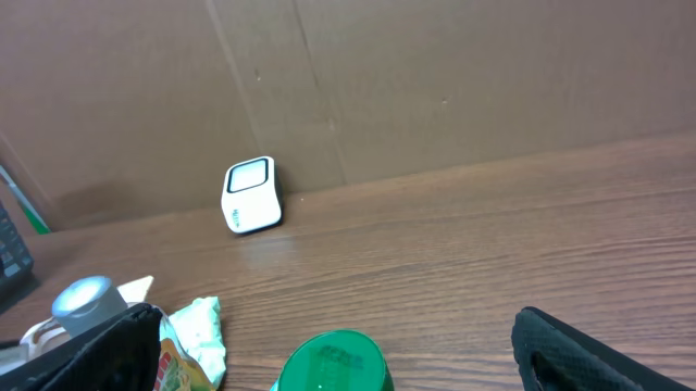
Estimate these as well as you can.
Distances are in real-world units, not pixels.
- distance the point at x=621, y=46 to the point at x=318, y=241: 503 millimeters
- 3D distance between the point at x=581, y=29 and the point at x=237, y=27: 512 millimeters
- the point at x=237, y=27 vs the point at x=621, y=46 nearer camera: the point at x=621, y=46
- depth to the point at x=581, y=29: 484 millimeters
